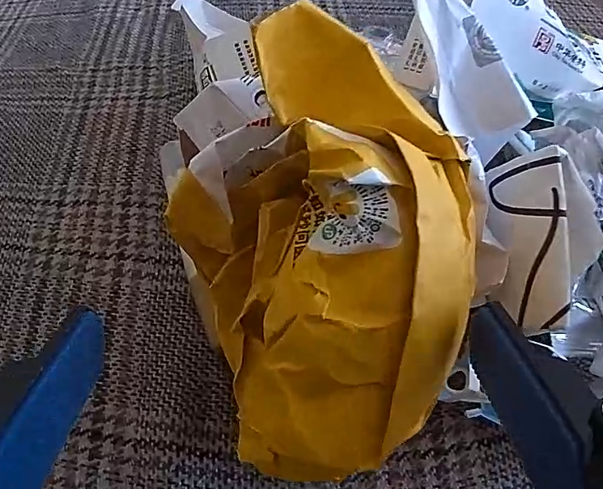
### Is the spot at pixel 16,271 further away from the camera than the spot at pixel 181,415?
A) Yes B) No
A

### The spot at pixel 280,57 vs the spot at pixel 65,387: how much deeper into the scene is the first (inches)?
1 in

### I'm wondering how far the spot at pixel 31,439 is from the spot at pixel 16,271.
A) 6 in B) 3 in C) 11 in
A

